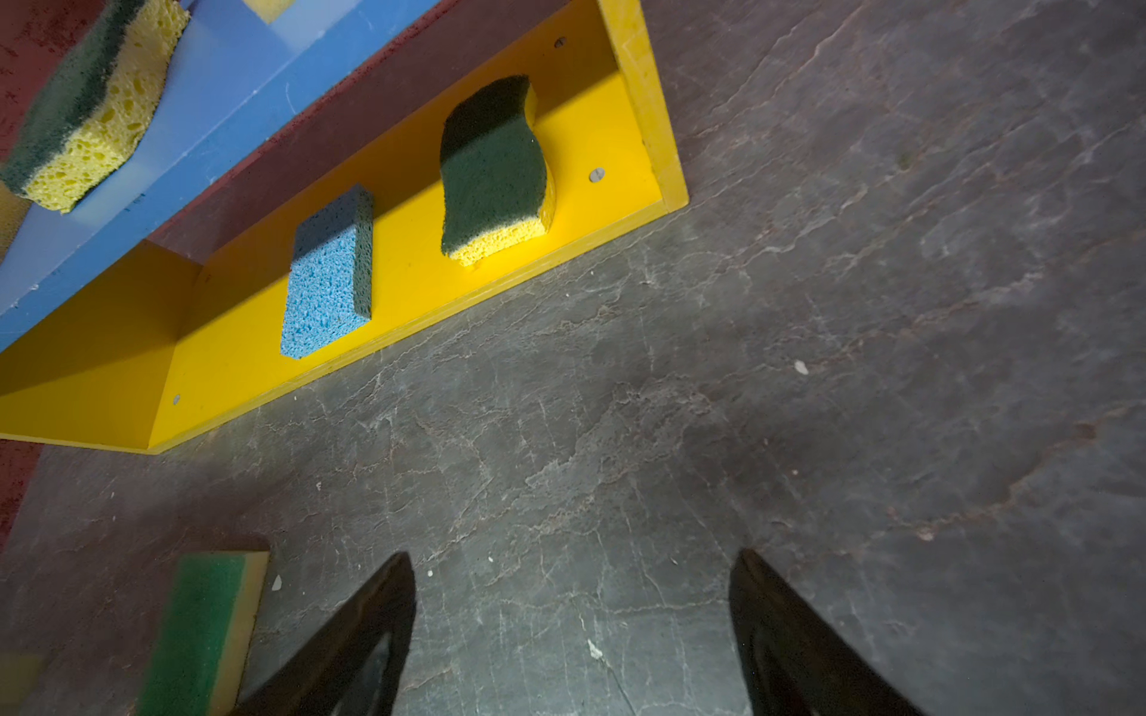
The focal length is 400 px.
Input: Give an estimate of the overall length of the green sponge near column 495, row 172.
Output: 11.2cm
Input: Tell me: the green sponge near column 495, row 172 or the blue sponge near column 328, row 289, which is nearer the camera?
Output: the green sponge
